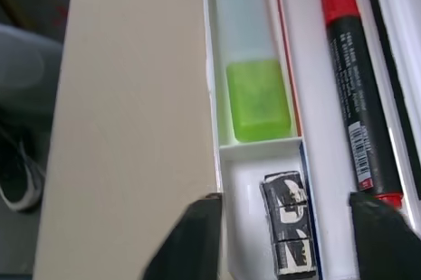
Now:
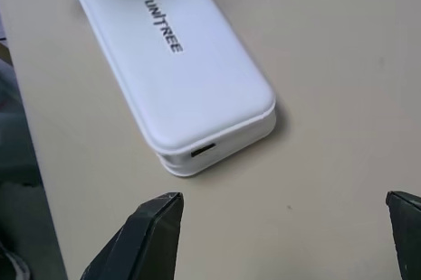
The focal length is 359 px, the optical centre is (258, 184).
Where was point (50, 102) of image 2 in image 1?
[98, 84]
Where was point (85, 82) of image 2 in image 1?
[157, 73]
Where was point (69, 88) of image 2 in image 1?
[132, 72]
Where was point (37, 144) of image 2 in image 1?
[58, 143]
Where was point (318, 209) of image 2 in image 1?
out of view
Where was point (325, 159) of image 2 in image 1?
out of view
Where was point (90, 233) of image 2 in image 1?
out of view
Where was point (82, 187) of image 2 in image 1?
[96, 243]
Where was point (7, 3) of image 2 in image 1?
out of view
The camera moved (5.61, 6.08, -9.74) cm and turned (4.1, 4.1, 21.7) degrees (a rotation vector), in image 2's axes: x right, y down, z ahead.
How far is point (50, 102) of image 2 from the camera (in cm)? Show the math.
Same point in image 1: (98, 84)
Lens distortion: small
Corrected for the turn = (98, 84) rotated by (-4.1, -4.1, -21.7) degrees = (47, 180)
Disparity in y = 180 - 102 = 78 px
Pixels from centre = 180 - 184 = -4 px
Depth = (focal length * move down - pixels from centre * move ahead) / disparity = (359 * 6.08 - (-4) * (-9.74)) / 78 = (2182.72 - 38.96) / 78 = 2143.76 / 78 = 27.5 cm
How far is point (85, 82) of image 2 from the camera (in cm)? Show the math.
Same point in image 1: (157, 73)
Lens distortion: small
Corrected for the turn = (157, 73) rotated by (-4.1, -4.1, -21.7) degrees = (101, 148)
Disparity in y = 148 - 82 = 66 px
Pixels from centre = 148 - 184 = -36 px
Depth = (focal length * move down - pixels from centre * move ahead) / disparity = (359 * 6.08 - (-36) * (-9.74)) / 66 = (2182.72 - 350.64) / 66 = 1832.08 / 66 = 27.8 cm
